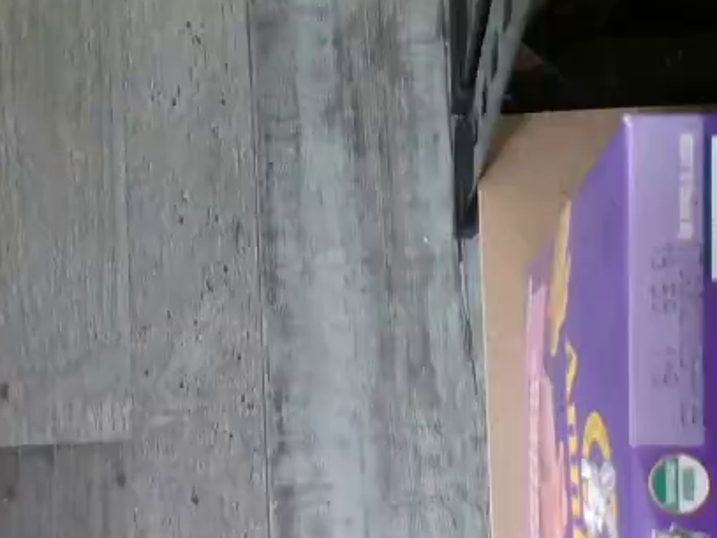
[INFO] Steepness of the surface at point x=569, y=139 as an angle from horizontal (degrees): 4
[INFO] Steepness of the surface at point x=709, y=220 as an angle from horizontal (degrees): 7
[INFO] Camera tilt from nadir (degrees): 9
